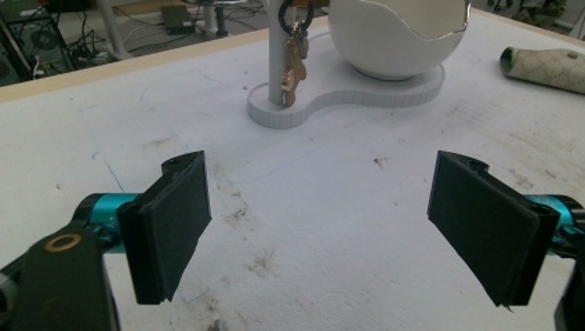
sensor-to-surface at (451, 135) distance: 28 centimeters
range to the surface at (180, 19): 190 centimeters
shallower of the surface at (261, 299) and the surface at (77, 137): the surface at (261, 299)
